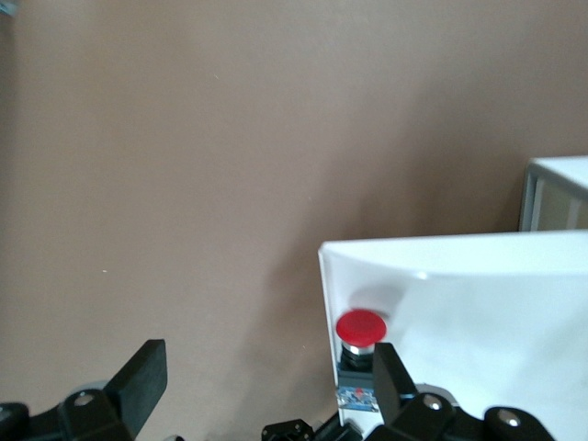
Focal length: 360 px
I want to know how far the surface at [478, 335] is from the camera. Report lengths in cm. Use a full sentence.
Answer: Relative to the camera, the surface at [478, 335] sits at a depth of 24.5 cm.
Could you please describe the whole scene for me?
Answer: Two black gripper jaws reach in from the bottom of the view, over a plain brownish surface. On the right is a large, glossy white object, with an item with a round red top beside the right jaw. Part of another pale, grey-framed object shows at the right edge.
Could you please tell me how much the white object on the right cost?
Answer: I'm sorry, but the photo doesn't show what it cost, so I can't tell.
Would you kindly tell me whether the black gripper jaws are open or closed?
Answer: The gripper jaws are open, with a wide gap between them.
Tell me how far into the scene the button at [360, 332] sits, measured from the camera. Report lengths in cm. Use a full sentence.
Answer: The camera sees the button at [360, 332] at a depth of 25.2 cm.
